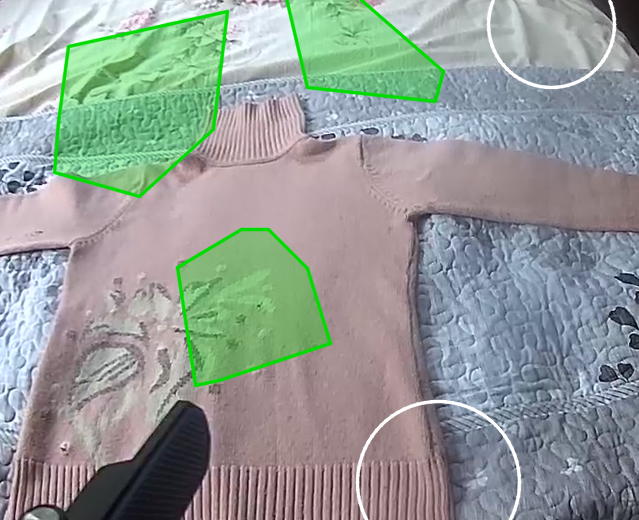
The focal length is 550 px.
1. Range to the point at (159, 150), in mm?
860 mm.
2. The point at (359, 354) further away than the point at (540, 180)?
No.
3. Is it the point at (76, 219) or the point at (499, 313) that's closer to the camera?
The point at (499, 313).
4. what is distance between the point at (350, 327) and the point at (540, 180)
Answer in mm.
341 mm.
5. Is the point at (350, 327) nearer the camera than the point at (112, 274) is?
Yes.
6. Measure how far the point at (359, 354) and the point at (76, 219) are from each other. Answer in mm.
458 mm.
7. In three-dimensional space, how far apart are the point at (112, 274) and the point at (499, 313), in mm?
470 mm.
